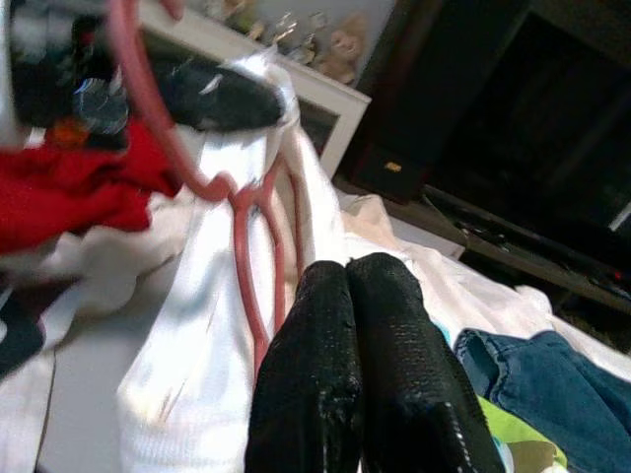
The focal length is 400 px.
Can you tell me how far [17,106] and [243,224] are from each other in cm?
9.8

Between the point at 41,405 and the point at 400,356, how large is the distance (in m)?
0.235

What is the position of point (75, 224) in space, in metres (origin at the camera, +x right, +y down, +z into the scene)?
(-0.193, -0.006, 0.316)

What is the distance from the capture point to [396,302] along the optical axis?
0.239 feet

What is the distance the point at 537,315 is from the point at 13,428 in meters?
0.596

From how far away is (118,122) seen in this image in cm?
17.0

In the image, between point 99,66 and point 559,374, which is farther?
point 559,374

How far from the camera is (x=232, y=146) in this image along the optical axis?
0.658ft

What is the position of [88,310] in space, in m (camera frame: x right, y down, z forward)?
(-0.157, 0.054, 0.271)

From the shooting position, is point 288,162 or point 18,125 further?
point 288,162

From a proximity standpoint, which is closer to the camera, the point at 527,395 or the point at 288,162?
the point at 288,162

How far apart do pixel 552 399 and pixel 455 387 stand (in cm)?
29.4

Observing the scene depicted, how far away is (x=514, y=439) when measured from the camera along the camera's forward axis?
240 mm

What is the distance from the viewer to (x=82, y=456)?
20.2cm

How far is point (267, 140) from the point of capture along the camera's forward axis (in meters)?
0.209

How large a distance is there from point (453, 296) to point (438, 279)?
3.1 cm

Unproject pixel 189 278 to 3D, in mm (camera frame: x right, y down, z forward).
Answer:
(-54, 20, 171)

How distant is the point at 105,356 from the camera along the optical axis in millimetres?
252

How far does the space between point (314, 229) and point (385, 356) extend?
0.463 feet

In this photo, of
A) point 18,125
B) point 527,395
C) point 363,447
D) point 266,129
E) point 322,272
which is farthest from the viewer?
point 527,395

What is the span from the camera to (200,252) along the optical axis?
0.175m

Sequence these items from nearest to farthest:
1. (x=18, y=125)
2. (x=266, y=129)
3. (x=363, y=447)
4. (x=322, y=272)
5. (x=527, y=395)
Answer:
(x=363, y=447), (x=322, y=272), (x=18, y=125), (x=266, y=129), (x=527, y=395)

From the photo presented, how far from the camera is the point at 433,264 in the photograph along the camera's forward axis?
553 mm
